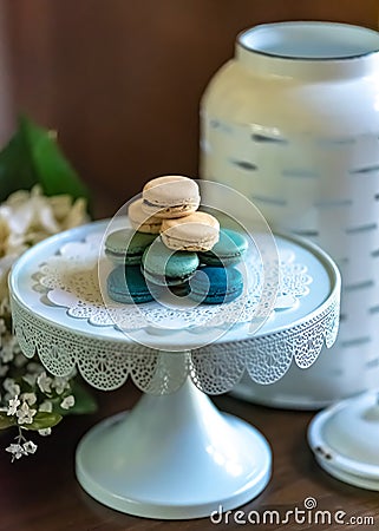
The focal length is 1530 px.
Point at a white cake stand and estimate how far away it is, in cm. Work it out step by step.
Position in the image: (175, 388)
Opposite edges: (24, 351), (309, 365)
Size in the image = sqrt((309 - 24)^2 + (365 - 351)^2) = 285 px
Actual size: about 23.2 cm
Distance = focal length * actual size / size in the image = 1530 * 23.2 / 285 = 124.5 cm
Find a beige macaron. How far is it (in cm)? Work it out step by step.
Position in the image: (190, 233)
Opposite edges: (161, 235), (219, 230)
Size in the image = sqrt((219 - 161)^2 + (235 - 230)^2) = 58 px
Actual size: about 4.5 cm
Distance = focal length * actual size / size in the image = 1530 * 4.5 / 58 = 118.7 cm
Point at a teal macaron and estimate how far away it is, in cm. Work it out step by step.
Position in the image: (168, 264)
Opposite edges: (142, 262), (196, 268)
Size in the image = sqrt((196 - 142)^2 + (268 - 262)^2) = 54 px
Actual size: about 4.2 cm
Distance = focal length * actual size / size in the image = 1530 * 4.2 / 54 = 119.0 cm
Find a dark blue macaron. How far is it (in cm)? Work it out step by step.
Position in the image: (216, 284)
Opposite edges: (191, 288), (242, 282)
Size in the image = sqrt((242 - 191)^2 + (288 - 282)^2) = 51 px
Actual size: about 4.0 cm
Distance = focal length * actual size / size in the image = 1530 * 4.0 / 51 = 120.0 cm
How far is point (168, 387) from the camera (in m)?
1.237
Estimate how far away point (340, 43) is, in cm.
139.6
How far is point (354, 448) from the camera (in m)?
1.298
